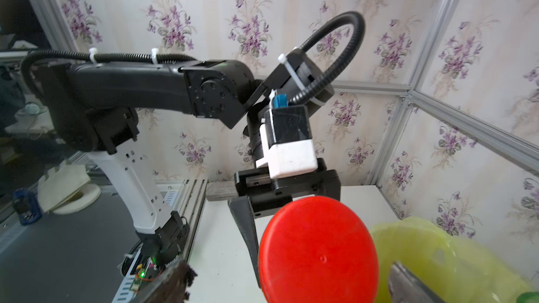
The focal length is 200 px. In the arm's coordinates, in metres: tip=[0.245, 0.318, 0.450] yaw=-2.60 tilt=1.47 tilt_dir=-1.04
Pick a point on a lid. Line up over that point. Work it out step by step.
Lid: pixel (317, 266)
Spot straight below the gripper: (282, 298)
Error right in the picture ≈ 0.019 m
Error up in the picture ≈ 0.012 m
Picture right, in the arm's axes = (cos(yaw), sin(yaw)) = (cos(-2.60), sin(-2.60)) = (-0.857, -0.516)
Picture up, in the arm's axes = (-sin(yaw), cos(yaw)) = (0.516, -0.857)
Move = error right · picture right + error up · picture up = 0.019 · (-0.857, -0.516) + 0.012 · (0.516, -0.857) = (-0.010, -0.020) m
New position = tip + move = (0.245, 0.318) + (-0.010, -0.020) = (0.235, 0.298) m
Length of the move = √((-0.010)² + (-0.020)²) = 0.022 m
Lined up before the move (within 0.02 m)? 0.022 ≥ 0.02, so no
